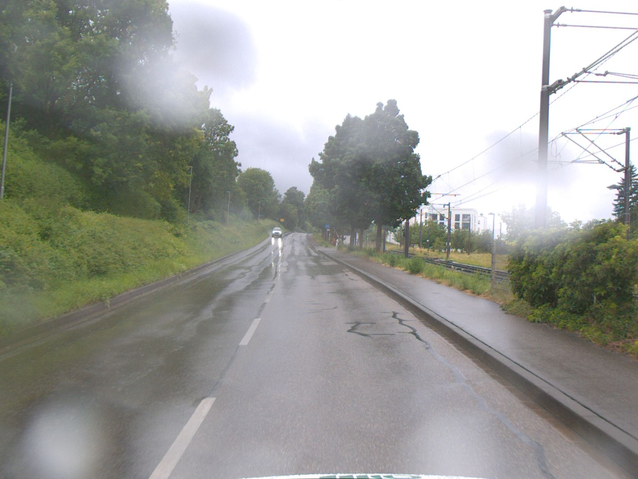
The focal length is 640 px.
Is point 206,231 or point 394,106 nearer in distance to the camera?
point 394,106

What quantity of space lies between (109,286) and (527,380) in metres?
10.4

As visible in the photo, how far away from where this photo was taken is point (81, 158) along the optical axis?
123 ft

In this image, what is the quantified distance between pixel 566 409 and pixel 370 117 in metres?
39.2

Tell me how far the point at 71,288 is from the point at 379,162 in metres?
31.1

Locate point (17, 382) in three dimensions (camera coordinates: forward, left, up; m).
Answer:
(9.29, 4.28, -1.93)

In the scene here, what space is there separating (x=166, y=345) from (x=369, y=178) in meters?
38.1

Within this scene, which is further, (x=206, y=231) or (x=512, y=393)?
(x=206, y=231)

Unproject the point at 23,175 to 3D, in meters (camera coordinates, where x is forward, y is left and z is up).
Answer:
(28.74, 13.02, 2.69)

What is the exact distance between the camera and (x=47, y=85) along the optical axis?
38.3 m

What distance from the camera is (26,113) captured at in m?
38.8

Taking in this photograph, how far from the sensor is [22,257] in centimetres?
1207

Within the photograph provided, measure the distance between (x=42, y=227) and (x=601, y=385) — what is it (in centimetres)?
1390

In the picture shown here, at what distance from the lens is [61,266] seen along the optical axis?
13.9 meters

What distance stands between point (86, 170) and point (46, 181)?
13.3 meters

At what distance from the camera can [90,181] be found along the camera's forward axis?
129ft

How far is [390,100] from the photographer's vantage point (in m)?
43.9

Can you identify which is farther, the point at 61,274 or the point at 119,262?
the point at 119,262

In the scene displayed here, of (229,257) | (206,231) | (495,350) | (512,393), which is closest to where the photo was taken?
(512,393)

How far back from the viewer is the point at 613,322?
30.5 feet

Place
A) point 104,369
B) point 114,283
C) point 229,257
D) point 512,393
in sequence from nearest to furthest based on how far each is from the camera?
point 512,393, point 104,369, point 114,283, point 229,257

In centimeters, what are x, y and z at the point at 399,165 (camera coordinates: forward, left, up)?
(4442, -558, 489)

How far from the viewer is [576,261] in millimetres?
10059
